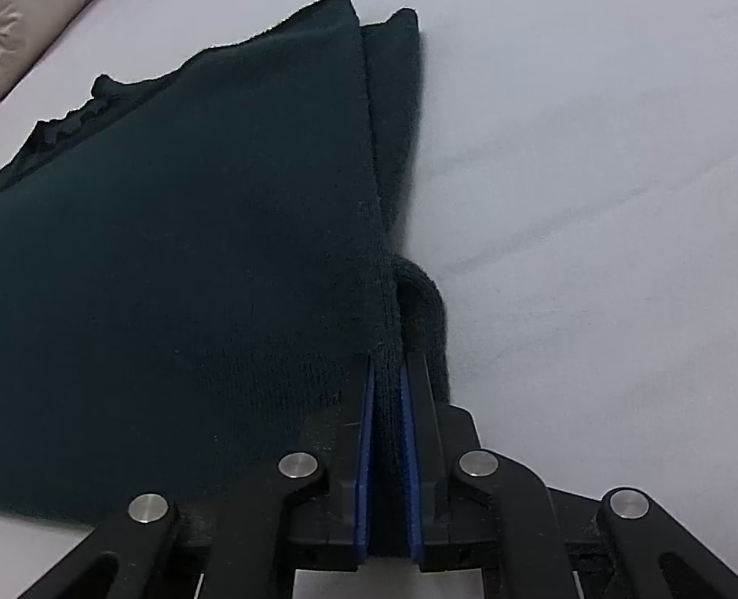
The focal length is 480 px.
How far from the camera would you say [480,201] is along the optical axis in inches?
5.44

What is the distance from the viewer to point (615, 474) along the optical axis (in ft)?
0.300

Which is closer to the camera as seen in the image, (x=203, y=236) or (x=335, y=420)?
(x=335, y=420)

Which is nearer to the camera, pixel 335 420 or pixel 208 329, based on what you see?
pixel 335 420

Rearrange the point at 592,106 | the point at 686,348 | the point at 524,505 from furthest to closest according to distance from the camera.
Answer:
the point at 592,106 → the point at 686,348 → the point at 524,505

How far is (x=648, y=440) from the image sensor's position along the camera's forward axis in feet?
0.300

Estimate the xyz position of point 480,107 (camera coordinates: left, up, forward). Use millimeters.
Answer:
(-38, 66, 158)

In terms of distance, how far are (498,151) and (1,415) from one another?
22.7cm

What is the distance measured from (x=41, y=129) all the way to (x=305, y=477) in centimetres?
36.0

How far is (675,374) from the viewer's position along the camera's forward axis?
0.095 m

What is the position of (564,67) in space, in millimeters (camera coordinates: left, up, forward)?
(-70, 83, 154)

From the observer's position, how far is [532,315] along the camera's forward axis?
116 millimetres

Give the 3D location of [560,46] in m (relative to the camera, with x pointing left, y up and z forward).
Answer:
(-0.073, 0.097, 0.161)

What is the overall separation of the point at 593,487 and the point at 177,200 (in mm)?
173

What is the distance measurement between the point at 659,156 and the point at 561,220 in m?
0.039

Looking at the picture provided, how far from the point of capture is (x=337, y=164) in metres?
0.165

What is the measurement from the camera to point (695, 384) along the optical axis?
0.303 ft

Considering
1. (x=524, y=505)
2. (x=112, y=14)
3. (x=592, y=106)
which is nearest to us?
(x=524, y=505)

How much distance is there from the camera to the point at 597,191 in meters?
0.125

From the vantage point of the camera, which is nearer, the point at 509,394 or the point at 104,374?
the point at 509,394

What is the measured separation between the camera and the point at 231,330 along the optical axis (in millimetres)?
150

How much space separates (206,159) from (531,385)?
15.4 cm

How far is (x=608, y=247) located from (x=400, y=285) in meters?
0.058
